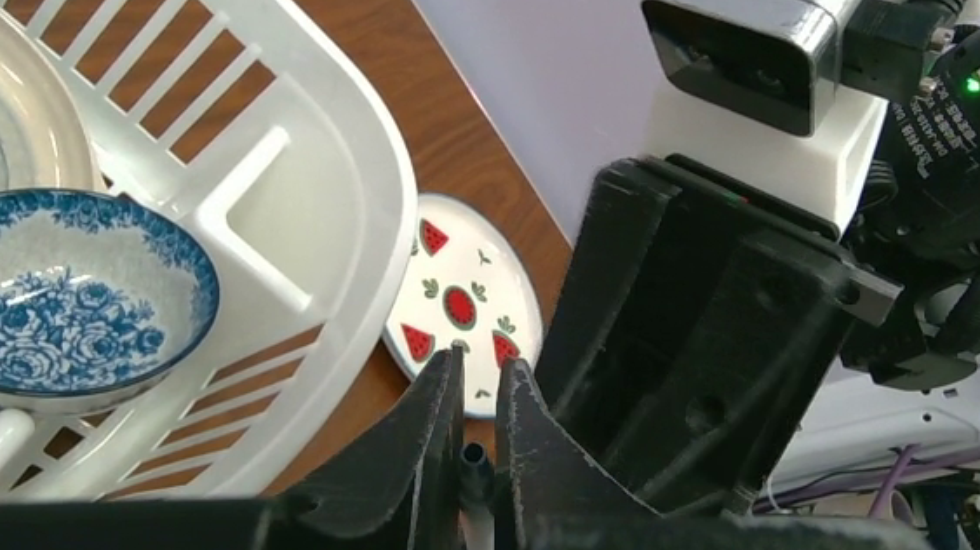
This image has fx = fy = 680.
Question: Seen from the wrist camera, is moving the white slatted basket @ (296, 195) toward the blue-patterned bowl @ (84, 293) a move to the right or to the left?
Answer: Left.

Question: Please state whether the blue-patterned bowl @ (84, 293) is down or up from the white slatted basket @ (296, 195) in the image frame.
Answer: Down.

Question: Moving the gripper 500 mm ahead, are its fingertips carried past the white slatted basket @ (296, 195)? Answer yes or no.
Answer: Yes.

